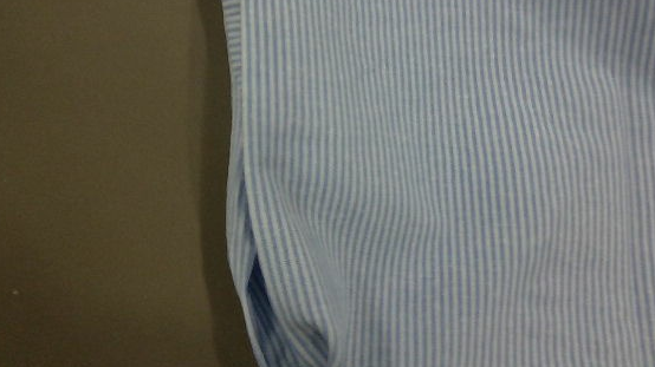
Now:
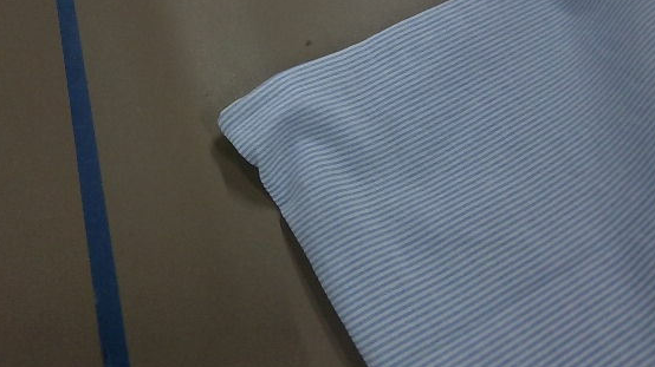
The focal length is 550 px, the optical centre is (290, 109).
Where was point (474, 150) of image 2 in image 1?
out of view
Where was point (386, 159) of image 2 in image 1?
out of view
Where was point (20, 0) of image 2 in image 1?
out of view
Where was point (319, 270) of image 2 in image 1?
out of view
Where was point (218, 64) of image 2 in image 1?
out of view
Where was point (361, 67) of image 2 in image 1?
out of view
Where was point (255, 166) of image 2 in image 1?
out of view
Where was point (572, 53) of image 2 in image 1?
out of view
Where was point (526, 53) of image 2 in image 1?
out of view
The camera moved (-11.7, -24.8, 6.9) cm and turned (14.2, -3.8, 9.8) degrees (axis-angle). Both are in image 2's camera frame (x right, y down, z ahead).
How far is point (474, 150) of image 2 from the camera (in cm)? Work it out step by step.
Match in image 1: out of view, so can't triangulate
Depth by eye ~ 25.6 cm
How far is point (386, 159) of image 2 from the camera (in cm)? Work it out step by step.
Match in image 1: out of view, so can't triangulate
Depth by eye ~ 25.5 cm
